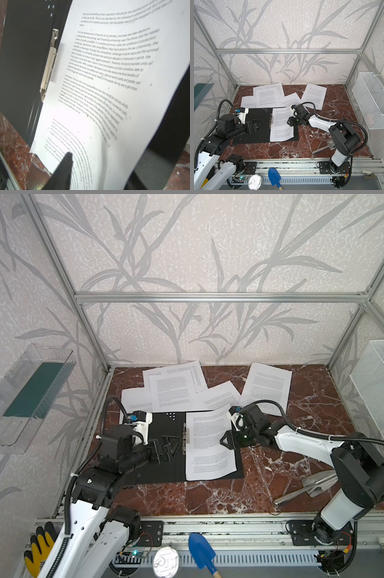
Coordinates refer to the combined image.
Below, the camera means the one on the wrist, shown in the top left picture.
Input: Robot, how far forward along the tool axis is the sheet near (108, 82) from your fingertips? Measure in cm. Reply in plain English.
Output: Roughly 7.8 centimeters ahead of the tips.
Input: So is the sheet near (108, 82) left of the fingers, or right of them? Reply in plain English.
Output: From what I can see, right.
